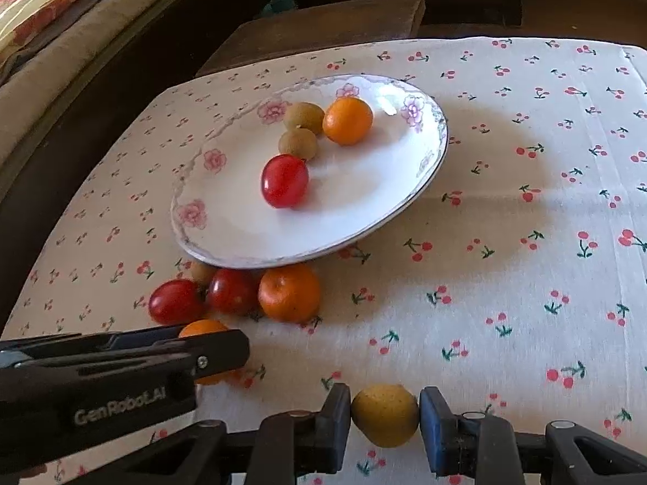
1. Looking at this photo's reflection in a mirror, which side of the picture is the cherry-print cloth located at x=575, y=269 on, left or right?
left
2. Someone behind the camera is looking at the small yellow-brown fruit located at x=383, y=411. Which way should they turn their head to see the glossy red cherry tomato located at x=285, y=175, left or right?
left
3. When pixel columns are numbered from the right, which object has the smaller column index, the small yellow-brown fruit located at x=383, y=411 or the glossy red cherry tomato located at x=285, y=175?
the small yellow-brown fruit
